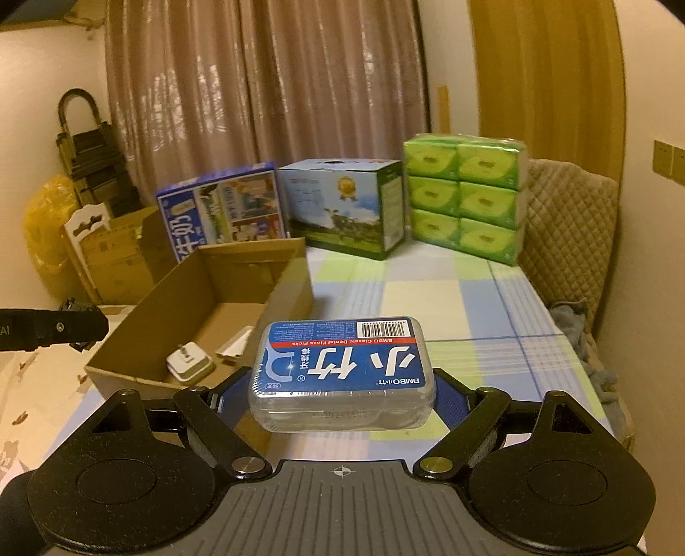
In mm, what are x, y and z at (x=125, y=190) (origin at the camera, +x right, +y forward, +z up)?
(-1410, 1654, 689)

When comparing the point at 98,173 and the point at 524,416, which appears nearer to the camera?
the point at 524,416

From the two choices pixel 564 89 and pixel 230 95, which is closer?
pixel 564 89

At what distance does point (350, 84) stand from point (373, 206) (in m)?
1.094

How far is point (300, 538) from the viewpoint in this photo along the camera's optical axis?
0.128ft

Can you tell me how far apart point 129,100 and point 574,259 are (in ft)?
7.817

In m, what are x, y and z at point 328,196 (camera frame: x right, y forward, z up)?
(-0.030, 0.685, 0.220)

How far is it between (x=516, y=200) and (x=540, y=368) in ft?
1.093

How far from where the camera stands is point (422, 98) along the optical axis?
1.291 m

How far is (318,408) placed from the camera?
4.57 inches

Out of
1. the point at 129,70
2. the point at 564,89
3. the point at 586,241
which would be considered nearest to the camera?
the point at 564,89

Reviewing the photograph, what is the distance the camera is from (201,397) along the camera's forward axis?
0.093 m

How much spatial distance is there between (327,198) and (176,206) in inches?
13.51

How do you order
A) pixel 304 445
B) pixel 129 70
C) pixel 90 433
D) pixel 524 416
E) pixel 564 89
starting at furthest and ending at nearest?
pixel 129 70
pixel 564 89
pixel 304 445
pixel 524 416
pixel 90 433

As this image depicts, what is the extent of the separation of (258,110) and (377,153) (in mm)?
633

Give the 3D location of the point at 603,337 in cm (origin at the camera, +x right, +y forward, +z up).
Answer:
(90.4, 82.8, -14.5)

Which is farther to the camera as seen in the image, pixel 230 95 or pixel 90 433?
pixel 230 95

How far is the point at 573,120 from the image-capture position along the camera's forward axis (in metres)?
0.599

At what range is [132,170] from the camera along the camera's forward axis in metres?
1.658

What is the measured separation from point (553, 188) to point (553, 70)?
335mm

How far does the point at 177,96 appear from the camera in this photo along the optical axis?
136.6 centimetres

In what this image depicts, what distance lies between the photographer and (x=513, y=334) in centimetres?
45.4

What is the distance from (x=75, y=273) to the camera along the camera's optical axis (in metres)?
1.215
